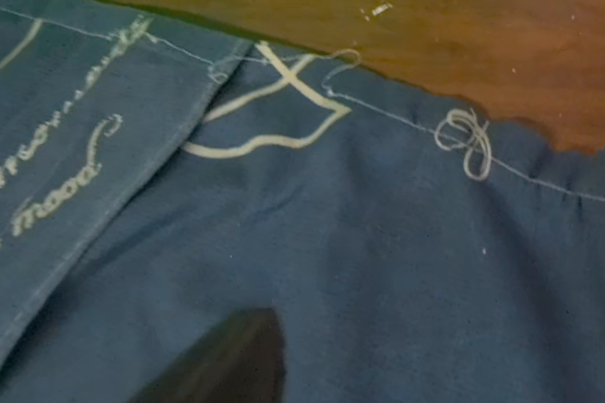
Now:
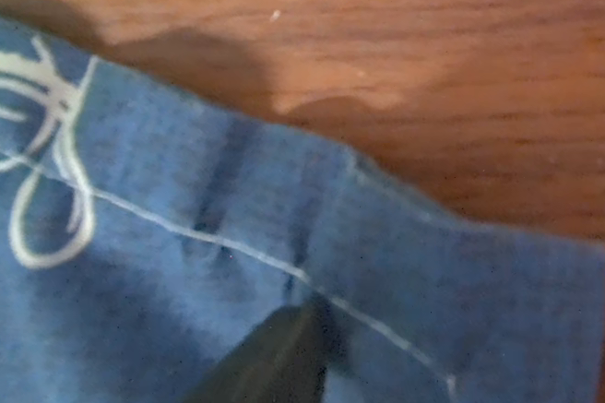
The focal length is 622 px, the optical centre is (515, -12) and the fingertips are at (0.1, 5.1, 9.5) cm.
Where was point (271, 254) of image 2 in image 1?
[558, 186]
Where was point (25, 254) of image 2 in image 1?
[469, 173]
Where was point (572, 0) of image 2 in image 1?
out of view
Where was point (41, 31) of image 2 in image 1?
[477, 103]
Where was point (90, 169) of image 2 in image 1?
[492, 150]
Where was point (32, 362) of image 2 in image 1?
[465, 215]
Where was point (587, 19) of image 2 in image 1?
out of view
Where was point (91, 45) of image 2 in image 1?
[485, 117]
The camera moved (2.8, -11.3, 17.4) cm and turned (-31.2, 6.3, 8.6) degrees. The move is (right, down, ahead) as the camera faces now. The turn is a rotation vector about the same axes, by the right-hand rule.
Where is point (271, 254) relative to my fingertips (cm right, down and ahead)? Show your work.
Match in image 1: (558, 186)
Lens distortion: small
Corrected for the turn = (558, 186) rotated by (31.2, -6.3, -8.6) degrees = (491, -164)
Shift in y = -164 - 254 = -418 px
Pixels from centre = -164 - (-12) = -152 px
Depth = (focal length * move down - pixels from centre * move ahead) / shift = (622 * (-11.3) - (-152) * 17.4) / (-418) = (-7028.6 - (-2644.8)) / (-418) = -4383.8 / (-418) = 10.5 cm
Right of the camera ~ -4.1 cm
Down from the camera ~ 4.2 cm
Offset = (right, down, depth) - fingertips = (-4.1, 4.2, 10.5) - (0.1, 5.1, 9.5) = (-4.2, -0.9, 1.0) cm
Between the fingers? maybe
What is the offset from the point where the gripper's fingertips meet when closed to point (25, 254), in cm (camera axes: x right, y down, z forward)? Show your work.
Match in image 1: (469, 173)
Lens distortion: small
Corrected for the turn = (469, 173) rotated by (31.2, -6.3, -8.6) degrees = (401, -163)
Shift in y = -163 - 254 = -417 px
Pixels from centre = -163 - (-12) = -151 px
Depth = (focal length * move down - pixels from centre * move ahead) / shift = (622 * (-11.3) - (-151) * 17.4) / (-417) = (-7028.6 - (-2627.4)) / (-417) = -4401.2 / (-417) = 10.6 cm
Right of the camera ~ -8.4 cm
Down from the camera ~ 4.3 cm
Offset = (right, down, depth) - fingertips = (-8.4, 4.3, 10.6) - (0.1, 5.1, 9.5) = (-8.5, -0.8, 1.1) cm
Between the fingers? no
